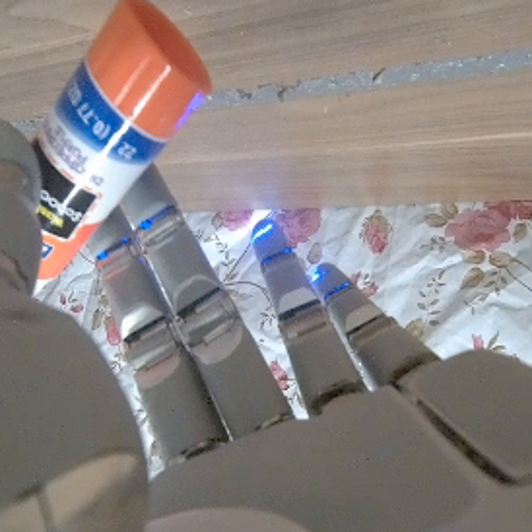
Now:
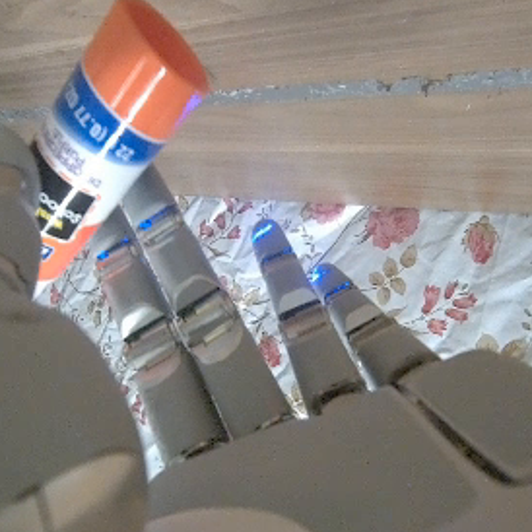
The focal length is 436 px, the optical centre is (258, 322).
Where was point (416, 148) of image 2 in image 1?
[295, 151]
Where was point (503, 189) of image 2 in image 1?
[384, 182]
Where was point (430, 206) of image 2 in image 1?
[329, 205]
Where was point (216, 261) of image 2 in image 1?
hidden
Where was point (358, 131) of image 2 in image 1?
[238, 138]
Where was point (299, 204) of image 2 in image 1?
[210, 214]
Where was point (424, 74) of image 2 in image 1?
[277, 81]
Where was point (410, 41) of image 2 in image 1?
[254, 52]
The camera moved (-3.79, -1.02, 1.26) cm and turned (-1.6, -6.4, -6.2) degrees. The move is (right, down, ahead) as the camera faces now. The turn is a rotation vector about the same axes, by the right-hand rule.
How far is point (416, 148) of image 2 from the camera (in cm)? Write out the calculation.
Match in image 1: (295, 151)
Lens distortion: small, but non-square pixels can throw off triangulation
Estimated depth ≈ 34.3 cm
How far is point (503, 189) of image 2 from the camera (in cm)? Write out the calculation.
Match in image 1: (384, 182)
Lens distortion: small, but non-square pixels can throw off triangulation
Estimated depth ≈ 39.5 cm
